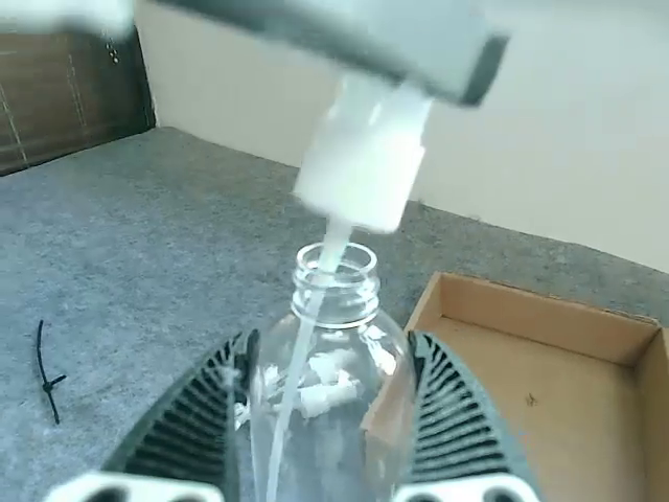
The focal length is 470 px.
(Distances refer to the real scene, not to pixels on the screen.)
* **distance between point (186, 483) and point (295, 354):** 0.03 m.
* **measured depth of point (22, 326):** 0.36 m.
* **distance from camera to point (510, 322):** 0.34 m.
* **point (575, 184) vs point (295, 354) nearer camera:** Point (295, 354).
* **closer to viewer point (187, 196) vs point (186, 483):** Point (186, 483).
